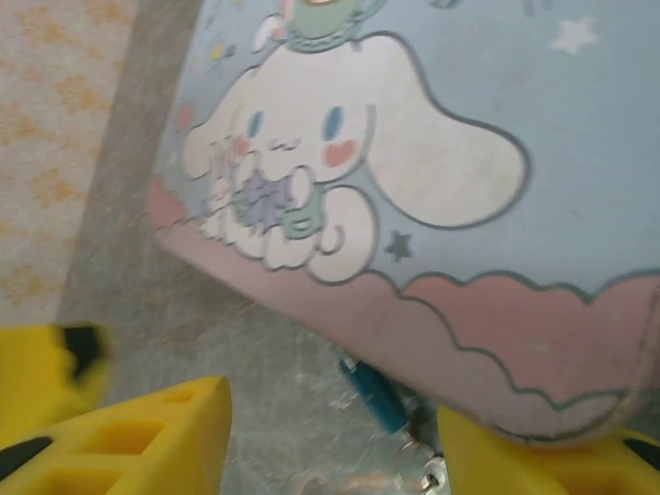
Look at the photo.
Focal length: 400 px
Q1. At what distance from the camera does the cartoon tin at x=413, y=155 appear? Use centimeters. Digits only.
A1. 7.6

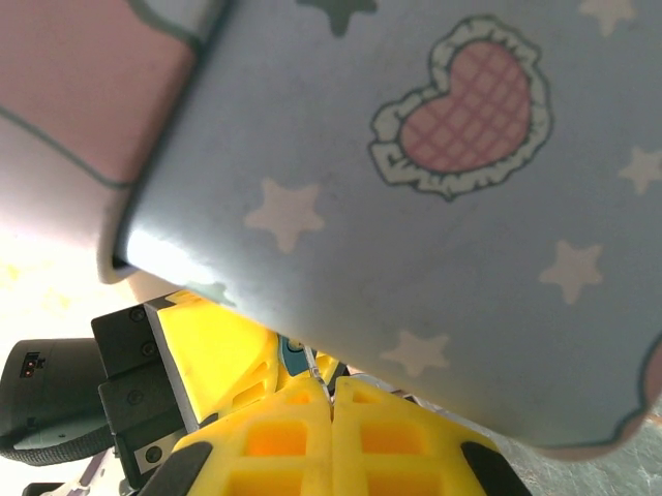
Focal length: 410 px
Q2. At what distance from the camera does the spot at pixel x=606, y=191 appear? Use centimeters. Digits only.
A2. 4.7

